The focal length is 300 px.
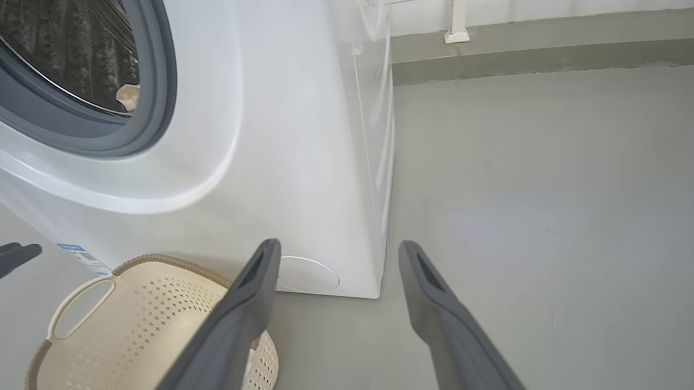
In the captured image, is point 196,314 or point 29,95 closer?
point 29,95

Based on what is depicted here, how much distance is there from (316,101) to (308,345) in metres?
0.35

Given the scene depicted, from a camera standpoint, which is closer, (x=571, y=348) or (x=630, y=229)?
(x=571, y=348)

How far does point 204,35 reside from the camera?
21.4cm

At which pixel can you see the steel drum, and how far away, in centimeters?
(63, 36), 43.7 centimeters

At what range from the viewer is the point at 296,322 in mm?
453

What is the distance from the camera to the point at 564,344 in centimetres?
37.7

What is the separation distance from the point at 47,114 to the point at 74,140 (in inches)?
2.50

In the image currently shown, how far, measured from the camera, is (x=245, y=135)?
0.834 feet

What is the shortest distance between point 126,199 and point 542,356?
0.57 m

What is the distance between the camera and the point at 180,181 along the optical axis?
0.34 meters

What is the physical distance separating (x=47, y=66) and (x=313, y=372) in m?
0.56

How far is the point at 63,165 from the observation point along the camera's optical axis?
1.161ft

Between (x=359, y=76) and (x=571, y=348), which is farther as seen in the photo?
(x=571, y=348)

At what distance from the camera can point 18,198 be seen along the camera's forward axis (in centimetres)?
39.8

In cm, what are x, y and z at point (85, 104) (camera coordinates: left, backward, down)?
(35.1, -37.2, -12.2)

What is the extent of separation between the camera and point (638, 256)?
0.45m

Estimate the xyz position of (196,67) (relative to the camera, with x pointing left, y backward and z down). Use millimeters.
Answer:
(122, -235, -103)
